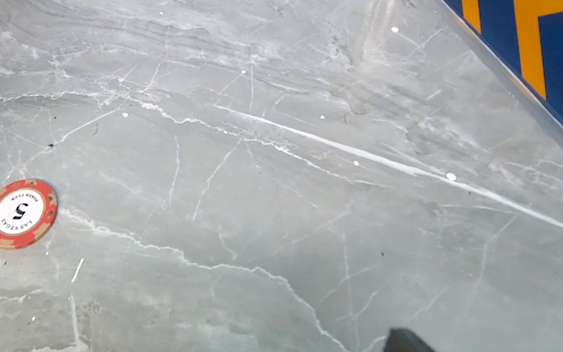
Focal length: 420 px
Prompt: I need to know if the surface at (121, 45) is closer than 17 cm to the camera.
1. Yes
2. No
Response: 2. No

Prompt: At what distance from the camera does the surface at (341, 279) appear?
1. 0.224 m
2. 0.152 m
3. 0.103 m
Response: 1. 0.224 m

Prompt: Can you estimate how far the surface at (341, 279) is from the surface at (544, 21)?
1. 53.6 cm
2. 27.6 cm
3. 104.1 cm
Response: 2. 27.6 cm

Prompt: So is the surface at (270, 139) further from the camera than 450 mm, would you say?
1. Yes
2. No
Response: 2. No

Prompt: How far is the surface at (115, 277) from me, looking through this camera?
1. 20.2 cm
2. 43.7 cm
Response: 1. 20.2 cm

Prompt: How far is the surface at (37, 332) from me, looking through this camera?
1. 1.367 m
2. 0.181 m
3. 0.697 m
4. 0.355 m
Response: 2. 0.181 m

